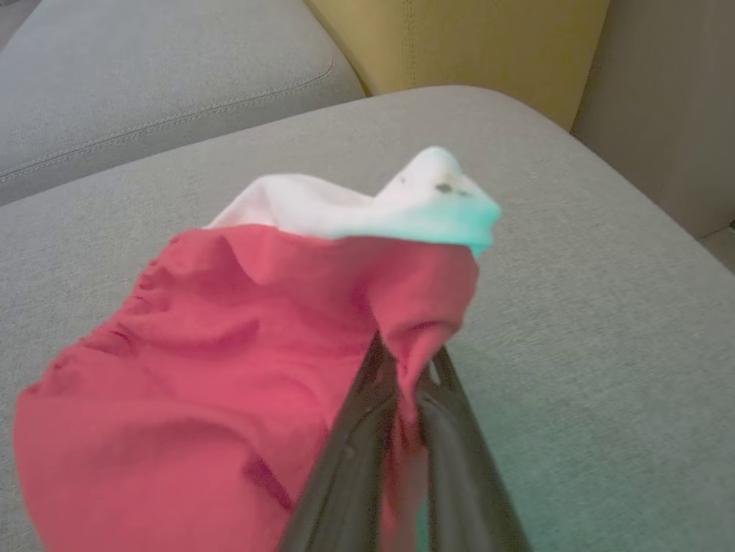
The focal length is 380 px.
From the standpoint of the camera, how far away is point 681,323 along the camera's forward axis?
179 mm

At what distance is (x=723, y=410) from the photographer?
15.0 centimetres

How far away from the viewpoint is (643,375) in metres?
0.165

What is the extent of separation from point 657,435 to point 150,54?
665 mm

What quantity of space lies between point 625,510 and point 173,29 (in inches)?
28.70

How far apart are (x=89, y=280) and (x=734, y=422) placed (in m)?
0.352

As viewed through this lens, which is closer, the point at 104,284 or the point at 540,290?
the point at 540,290

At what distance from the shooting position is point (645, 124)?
49.7 centimetres

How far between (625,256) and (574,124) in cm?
51.5

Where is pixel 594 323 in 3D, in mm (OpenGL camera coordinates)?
(118, -24, -186)

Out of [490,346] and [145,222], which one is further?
[145,222]

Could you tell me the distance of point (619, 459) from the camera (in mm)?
144

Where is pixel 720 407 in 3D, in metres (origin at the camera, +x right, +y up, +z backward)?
(0.161, -0.059, -0.151)

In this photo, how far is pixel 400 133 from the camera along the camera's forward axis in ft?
1.076

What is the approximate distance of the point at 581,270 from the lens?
0.209 metres

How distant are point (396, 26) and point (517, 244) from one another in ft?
1.196

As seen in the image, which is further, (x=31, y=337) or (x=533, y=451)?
(x=31, y=337)

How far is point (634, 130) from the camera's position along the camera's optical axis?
1.702ft

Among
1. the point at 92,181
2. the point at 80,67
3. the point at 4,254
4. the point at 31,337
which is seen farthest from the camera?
the point at 80,67

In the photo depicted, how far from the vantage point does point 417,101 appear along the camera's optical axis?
371 mm

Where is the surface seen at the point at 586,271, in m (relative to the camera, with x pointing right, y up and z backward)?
(0.126, 0.003, -0.208)

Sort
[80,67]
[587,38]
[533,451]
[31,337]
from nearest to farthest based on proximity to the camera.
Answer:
[533,451] < [31,337] < [587,38] < [80,67]

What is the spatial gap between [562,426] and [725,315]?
0.382ft
